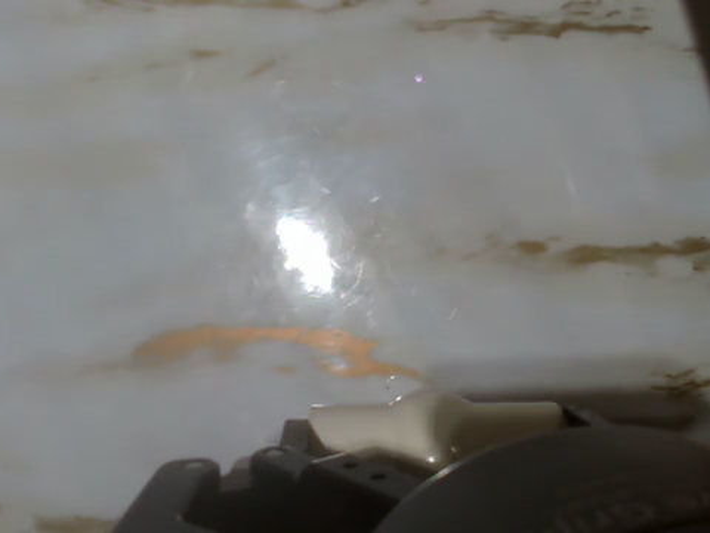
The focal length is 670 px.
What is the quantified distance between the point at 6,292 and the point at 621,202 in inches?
9.45

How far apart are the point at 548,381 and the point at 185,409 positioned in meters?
0.136

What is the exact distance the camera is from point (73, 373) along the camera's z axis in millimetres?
255

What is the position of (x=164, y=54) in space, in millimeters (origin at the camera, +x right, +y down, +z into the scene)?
(-77, -86, 267)

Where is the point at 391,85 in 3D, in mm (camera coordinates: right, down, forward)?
(14, -71, 263)

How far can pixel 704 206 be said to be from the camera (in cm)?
25.6

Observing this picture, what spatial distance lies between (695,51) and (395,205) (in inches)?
4.99

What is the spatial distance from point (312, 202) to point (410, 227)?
3.9cm

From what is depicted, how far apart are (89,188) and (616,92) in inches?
8.17

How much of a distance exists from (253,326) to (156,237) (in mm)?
52

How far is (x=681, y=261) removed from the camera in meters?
0.254

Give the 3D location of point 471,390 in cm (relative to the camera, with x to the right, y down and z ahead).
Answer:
(4.3, 4.6, 25.2)

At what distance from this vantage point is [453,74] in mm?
263

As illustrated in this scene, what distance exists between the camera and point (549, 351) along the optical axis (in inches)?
9.93

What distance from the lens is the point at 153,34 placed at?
10.53 inches

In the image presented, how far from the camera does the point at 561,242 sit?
25.6 centimetres

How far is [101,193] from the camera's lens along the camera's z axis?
26.2 centimetres

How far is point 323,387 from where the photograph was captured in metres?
0.253
